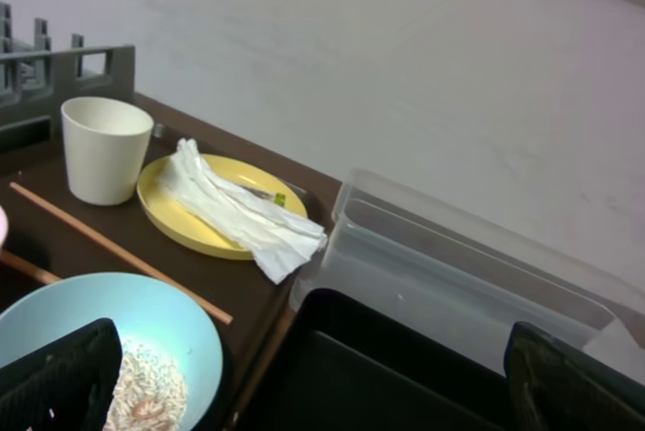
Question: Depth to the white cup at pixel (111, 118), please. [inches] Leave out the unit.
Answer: 14.6

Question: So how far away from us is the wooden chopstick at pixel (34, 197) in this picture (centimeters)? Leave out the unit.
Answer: 35.0

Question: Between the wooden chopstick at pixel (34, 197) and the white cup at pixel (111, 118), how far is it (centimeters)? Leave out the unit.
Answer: 9.9

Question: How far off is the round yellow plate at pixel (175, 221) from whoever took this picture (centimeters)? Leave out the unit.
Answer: 39.2

